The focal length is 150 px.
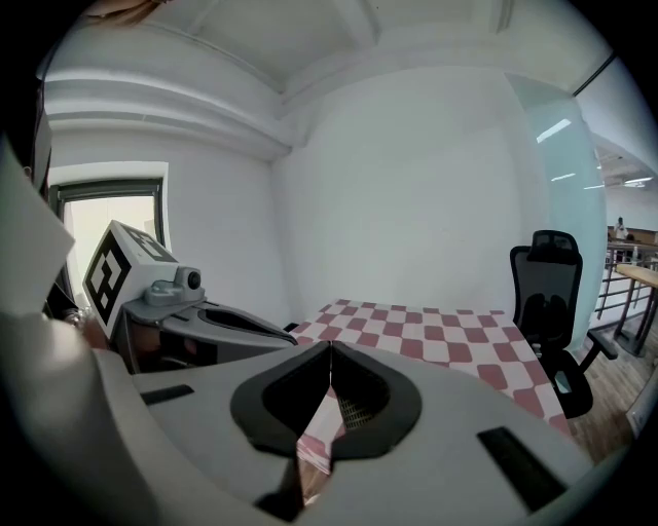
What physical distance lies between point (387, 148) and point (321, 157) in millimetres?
576

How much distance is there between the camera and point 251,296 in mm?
1368

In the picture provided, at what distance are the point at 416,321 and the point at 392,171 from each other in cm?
103.5

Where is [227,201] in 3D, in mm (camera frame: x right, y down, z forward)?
(-876, -520, 1129)

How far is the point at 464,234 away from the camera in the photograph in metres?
0.875

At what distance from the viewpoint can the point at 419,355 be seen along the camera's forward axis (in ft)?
1.158

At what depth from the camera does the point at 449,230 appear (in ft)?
3.018

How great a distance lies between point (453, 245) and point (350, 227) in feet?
2.628

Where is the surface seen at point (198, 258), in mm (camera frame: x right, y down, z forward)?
(-967, -33, 939)

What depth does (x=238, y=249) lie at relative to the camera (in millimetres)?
1242

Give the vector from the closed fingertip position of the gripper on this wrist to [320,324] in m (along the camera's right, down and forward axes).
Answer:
(-0.036, 0.195, 0.494)

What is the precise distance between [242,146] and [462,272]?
2.059m

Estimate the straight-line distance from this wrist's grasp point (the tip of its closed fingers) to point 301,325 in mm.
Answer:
547

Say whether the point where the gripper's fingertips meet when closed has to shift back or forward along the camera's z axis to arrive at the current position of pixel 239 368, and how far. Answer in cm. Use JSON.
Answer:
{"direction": "back", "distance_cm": 4.8}

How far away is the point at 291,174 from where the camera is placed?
1.413 meters

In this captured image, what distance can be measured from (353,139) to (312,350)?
146.8cm

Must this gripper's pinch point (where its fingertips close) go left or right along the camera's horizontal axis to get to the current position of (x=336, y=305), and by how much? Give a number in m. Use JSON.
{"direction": "right", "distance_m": 0.036}

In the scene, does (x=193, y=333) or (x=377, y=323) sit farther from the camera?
(x=377, y=323)

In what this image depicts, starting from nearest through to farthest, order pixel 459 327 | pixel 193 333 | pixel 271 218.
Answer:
pixel 193 333 → pixel 459 327 → pixel 271 218

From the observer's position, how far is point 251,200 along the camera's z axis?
134.8 centimetres

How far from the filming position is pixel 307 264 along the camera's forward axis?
5.069ft

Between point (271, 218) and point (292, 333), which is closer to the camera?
point (292, 333)

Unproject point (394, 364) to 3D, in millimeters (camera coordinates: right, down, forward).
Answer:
(32, 52, 68)

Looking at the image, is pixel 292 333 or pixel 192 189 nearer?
pixel 292 333

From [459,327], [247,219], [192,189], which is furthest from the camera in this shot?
[247,219]

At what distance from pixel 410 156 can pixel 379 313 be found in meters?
1.096

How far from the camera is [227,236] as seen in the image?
1.154 metres
